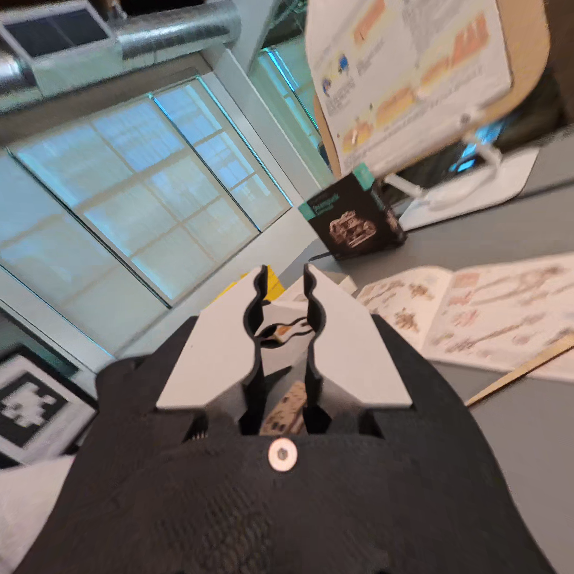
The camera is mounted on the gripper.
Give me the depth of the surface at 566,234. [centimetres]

25.6 cm.

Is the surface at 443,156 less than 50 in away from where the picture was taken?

Nope.

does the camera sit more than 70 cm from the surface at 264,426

Nope.

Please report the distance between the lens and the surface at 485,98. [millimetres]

311 mm.

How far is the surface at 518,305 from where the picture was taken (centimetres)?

23.0 cm.

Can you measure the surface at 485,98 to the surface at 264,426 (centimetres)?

51.4 cm.

